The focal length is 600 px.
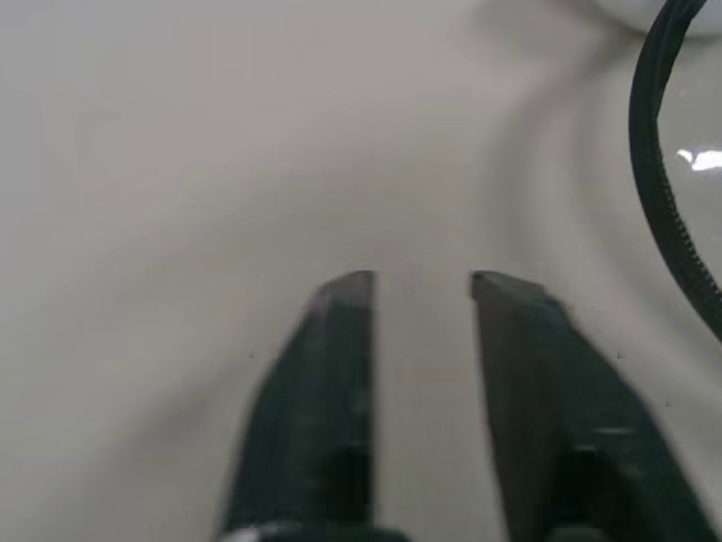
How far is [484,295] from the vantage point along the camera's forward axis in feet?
0.323

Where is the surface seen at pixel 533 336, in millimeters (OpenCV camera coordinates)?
(23, 8, 78)

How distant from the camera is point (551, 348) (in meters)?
0.076

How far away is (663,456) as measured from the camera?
66mm

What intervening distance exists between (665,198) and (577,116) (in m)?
0.063

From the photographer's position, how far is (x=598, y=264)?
14.9 centimetres

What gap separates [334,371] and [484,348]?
0.114 feet

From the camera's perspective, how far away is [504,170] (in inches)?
6.63

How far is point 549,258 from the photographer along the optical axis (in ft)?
0.494

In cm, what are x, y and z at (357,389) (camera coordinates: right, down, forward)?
(0.0, 1.3, 7.0)

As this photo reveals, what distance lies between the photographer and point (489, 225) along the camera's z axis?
15.6 centimetres

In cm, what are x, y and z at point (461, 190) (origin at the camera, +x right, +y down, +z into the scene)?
(2.8, -2.2, 16.4)

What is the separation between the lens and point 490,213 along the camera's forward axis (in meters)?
0.159

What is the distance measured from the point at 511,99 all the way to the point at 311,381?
14.4 centimetres

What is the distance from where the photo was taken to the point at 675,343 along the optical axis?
13.6 cm
